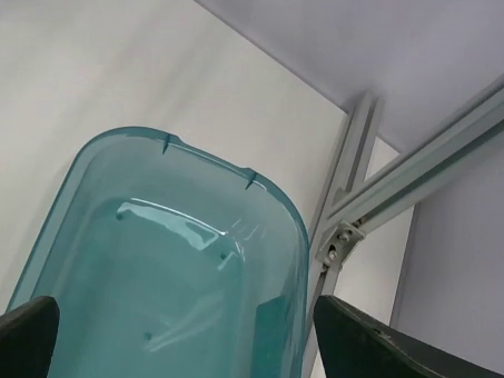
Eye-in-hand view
- gripper tip distance to the teal tub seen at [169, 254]: 33.8 cm
